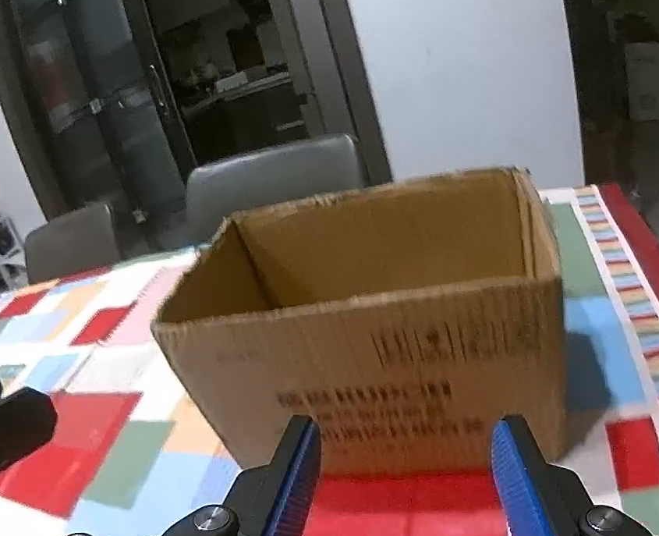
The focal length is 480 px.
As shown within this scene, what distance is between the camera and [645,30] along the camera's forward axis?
262.4cm

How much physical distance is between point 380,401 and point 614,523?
0.201 meters

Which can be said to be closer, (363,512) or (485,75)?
(363,512)

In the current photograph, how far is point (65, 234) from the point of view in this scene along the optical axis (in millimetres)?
1003

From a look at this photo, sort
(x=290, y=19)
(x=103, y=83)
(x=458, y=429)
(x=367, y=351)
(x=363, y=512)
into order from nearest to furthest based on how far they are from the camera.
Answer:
1. (x=367, y=351)
2. (x=458, y=429)
3. (x=363, y=512)
4. (x=290, y=19)
5. (x=103, y=83)

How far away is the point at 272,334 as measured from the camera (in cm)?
25.0

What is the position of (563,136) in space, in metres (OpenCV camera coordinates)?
(0.682, -0.403, 1.274)

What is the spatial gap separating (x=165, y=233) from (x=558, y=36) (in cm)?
164.9

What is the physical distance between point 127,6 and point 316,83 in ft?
2.570

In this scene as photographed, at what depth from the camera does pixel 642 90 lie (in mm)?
2724

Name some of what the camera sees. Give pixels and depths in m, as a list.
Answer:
- open brown cardboard box [377, 338]: 0.236 m

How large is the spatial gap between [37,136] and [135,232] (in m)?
0.681

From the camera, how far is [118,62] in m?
1.606

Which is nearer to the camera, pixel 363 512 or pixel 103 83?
pixel 363 512

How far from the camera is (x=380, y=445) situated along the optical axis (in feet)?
0.941

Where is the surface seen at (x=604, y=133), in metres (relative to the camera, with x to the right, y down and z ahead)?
(1.083, -0.566, 1.652)

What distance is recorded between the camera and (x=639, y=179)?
210.2 cm

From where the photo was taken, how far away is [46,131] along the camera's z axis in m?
1.846
